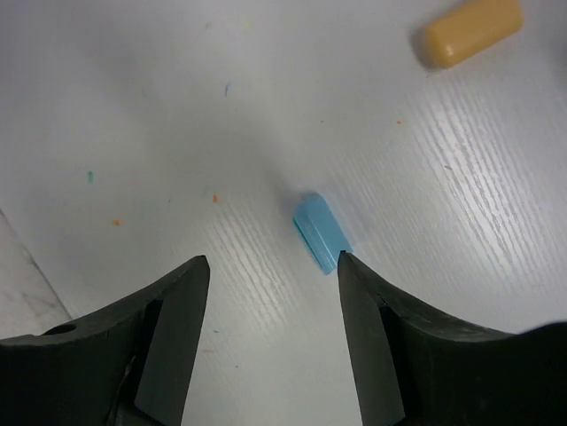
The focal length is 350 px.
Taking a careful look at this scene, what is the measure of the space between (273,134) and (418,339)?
0.530 ft

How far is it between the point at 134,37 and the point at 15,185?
5.15 inches

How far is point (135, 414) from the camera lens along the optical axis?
2.99 inches

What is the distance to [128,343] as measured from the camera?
0.072 m

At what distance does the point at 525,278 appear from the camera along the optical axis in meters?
0.201

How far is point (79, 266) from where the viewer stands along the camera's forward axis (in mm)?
242

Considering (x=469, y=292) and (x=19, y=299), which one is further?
(x=19, y=299)

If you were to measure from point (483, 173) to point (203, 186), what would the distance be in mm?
162

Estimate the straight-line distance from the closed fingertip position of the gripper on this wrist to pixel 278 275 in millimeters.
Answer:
75

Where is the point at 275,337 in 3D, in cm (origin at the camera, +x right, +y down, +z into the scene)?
(-0.7, 8.1, 23.2)

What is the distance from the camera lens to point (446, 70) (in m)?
0.184

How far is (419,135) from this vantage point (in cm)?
19.3

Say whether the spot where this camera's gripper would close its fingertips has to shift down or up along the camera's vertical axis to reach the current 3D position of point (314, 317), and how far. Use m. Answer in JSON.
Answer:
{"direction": "down", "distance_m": 0.046}

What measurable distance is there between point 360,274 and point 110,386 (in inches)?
3.00

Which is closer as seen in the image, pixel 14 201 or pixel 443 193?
pixel 443 193

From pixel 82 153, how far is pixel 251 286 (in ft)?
0.452

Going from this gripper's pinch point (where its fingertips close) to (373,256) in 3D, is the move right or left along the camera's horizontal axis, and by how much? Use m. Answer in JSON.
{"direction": "right", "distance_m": 0.058}

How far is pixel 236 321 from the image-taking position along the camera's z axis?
0.766ft

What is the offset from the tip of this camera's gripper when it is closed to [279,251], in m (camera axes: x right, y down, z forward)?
(0.002, 0.003, 0.069)

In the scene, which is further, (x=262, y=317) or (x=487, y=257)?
(x=262, y=317)

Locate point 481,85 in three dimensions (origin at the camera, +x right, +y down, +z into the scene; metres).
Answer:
(0.104, -0.068, 0.183)

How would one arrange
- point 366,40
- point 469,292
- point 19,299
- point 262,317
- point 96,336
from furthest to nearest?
1. point 19,299
2. point 262,317
3. point 469,292
4. point 366,40
5. point 96,336

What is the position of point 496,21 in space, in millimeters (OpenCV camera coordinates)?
(99, -90, 162)

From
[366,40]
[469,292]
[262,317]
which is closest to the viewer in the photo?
[366,40]

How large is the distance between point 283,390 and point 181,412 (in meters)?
0.148

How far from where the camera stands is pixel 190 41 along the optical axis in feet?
0.654

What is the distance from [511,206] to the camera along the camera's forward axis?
0.635 feet
